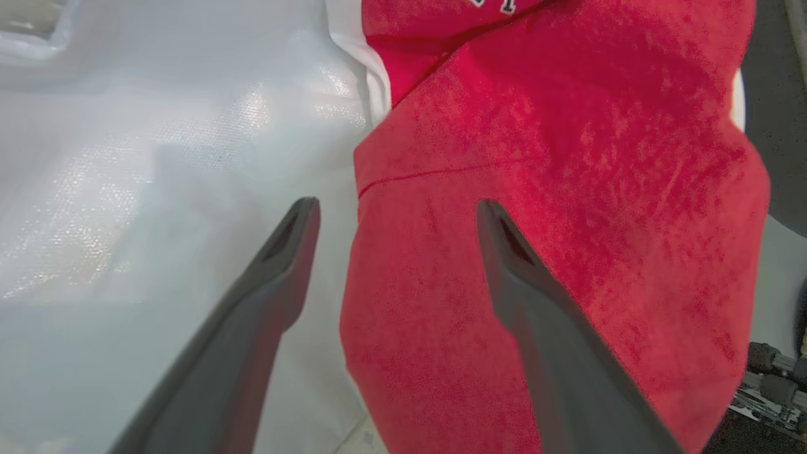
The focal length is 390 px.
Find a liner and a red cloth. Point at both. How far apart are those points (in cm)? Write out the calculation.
Liner: at (113, 153), depth ~ 15.9 cm
Red cloth: at (555, 195), depth ~ 15.2 cm
Gap across the image ~ 17.9 cm
Depth gap = 15.9 - 15.2 = 0.7 cm
Straight-line distance = sqrt(gap across the image**2 + depth gap**2) = sqrt(17.9**2 + 0.7**2) = 17.9 cm
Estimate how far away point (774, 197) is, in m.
0.321
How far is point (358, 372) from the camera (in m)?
0.139
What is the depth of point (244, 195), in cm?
18.9
